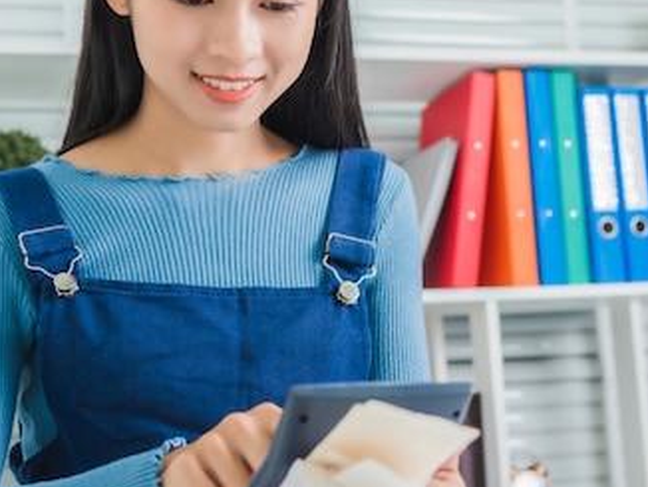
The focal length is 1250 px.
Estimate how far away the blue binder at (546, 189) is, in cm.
230.1
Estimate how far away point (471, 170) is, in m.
2.29
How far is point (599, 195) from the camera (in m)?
2.34
